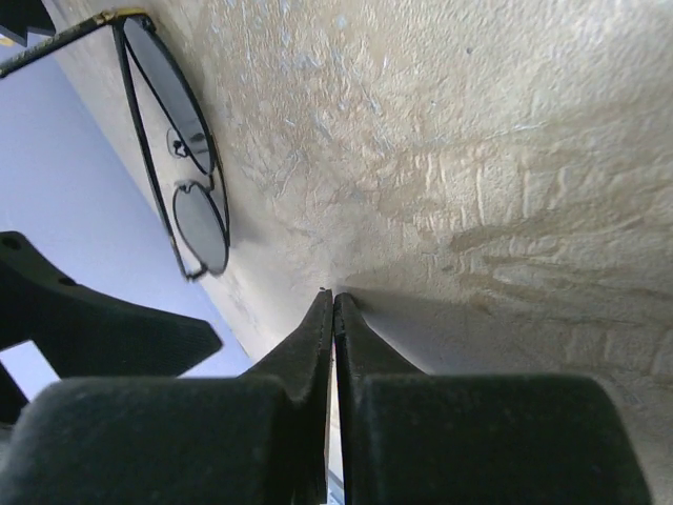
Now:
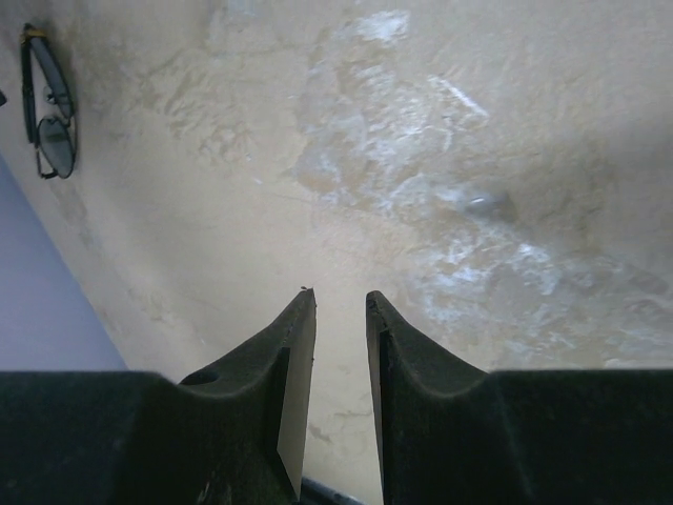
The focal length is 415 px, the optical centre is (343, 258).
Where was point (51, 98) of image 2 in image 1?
[178, 145]
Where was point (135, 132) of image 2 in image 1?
[339, 241]
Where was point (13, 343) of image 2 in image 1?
hidden
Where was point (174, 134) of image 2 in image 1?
[468, 295]
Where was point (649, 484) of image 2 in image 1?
on the gripper
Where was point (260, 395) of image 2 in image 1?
on the gripper
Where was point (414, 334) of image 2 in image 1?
on the gripper
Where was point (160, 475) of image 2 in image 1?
on the gripper
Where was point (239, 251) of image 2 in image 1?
out of view
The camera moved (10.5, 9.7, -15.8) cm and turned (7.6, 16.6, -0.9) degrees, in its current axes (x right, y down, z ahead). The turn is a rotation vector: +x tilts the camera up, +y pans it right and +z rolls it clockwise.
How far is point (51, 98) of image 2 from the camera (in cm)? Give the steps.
Match in image 1: (178, 145)
Lens distortion: small
Corrected for the turn = (178, 145) rotated by (-7.6, -16.6, 0.9) degrees = (26, 184)
Shift in y = 184 - 98 = 86 px
Pixels from centre = 184 - 258 = -74 px
Depth = (focal length * move down - pixels from centre * move ahead) / shift = (415 * 9.7 - (-74) * (-15.8)) / 86 = (4025.5 - 1169.2) / 86 = 2856.3 / 86 = 33.2 cm
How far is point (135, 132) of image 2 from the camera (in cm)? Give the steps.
Match in image 1: (339, 241)
Lens distortion: small
Corrected for the turn = (339, 241) rotated by (-7.6, -16.6, 0.9) degrees = (214, 296)
Shift in y = 296 - 132 = 164 px
Pixels from centre = 296 - 258 = 38 px
Depth = (focal length * move down - pixels from centre * move ahead) / shift = (415 * 9.7 - 38 * (-15.8)) / 164 = (4025.5 - (-600.4)) / 164 = 4625.9 / 164 = 28.2 cm
